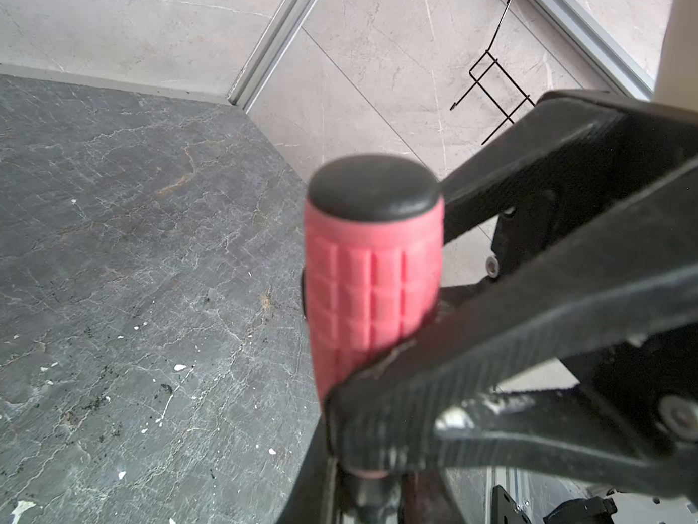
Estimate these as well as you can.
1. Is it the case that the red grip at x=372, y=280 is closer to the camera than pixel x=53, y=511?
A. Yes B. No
A. Yes
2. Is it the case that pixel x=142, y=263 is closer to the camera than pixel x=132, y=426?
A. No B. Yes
A. No
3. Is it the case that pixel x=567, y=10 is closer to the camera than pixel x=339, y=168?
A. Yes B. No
B. No
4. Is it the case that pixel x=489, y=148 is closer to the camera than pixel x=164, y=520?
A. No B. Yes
B. Yes
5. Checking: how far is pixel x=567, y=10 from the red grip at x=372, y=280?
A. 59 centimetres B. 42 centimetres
A. 59 centimetres
